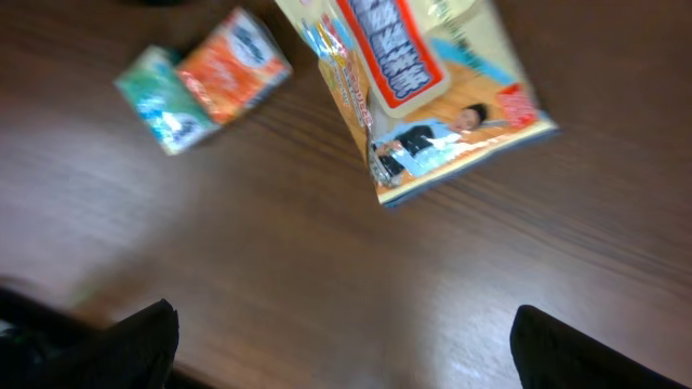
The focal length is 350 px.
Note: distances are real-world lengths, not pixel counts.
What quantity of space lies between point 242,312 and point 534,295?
28.3 centimetres

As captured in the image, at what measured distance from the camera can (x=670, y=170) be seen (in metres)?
0.25

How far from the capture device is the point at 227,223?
1.122 ft

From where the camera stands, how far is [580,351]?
69mm

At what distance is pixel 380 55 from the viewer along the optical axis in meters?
0.24

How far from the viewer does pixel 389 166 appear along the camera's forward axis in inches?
10.55

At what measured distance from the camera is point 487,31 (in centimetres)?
23.4

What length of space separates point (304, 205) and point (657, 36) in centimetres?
28.5

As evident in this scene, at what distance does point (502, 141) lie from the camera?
0.801ft

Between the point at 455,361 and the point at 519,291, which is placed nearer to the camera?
the point at 519,291

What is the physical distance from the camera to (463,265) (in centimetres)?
30.6

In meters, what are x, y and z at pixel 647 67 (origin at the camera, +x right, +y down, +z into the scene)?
(0.209, -0.087, 0.239)

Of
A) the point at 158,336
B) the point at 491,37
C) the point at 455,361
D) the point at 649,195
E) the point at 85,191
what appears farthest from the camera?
the point at 85,191

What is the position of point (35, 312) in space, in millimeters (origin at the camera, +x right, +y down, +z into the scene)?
(-385, 149, 435)

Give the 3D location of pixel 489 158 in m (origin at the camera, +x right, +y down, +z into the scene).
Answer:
(0.116, -0.028, 0.276)

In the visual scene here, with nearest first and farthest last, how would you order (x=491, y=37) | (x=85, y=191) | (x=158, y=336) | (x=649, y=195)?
1. (x=158, y=336)
2. (x=491, y=37)
3. (x=649, y=195)
4. (x=85, y=191)

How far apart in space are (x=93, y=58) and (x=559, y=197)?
1.382ft

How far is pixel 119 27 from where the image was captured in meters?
0.30

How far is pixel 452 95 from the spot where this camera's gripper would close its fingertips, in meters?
0.20

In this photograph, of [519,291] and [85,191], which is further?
[85,191]

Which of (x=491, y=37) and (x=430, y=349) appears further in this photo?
(x=430, y=349)

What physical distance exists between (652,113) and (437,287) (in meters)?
0.21

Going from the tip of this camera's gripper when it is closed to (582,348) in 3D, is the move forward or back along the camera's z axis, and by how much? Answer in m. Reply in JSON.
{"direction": "back", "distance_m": 0.026}

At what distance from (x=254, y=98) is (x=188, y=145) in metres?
0.08

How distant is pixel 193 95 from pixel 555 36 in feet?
0.90

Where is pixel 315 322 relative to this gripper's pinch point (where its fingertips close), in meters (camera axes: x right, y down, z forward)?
(-0.028, 0.096, 0.261)

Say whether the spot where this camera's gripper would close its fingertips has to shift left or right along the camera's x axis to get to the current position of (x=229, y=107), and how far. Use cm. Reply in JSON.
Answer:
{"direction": "left", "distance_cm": 9.0}
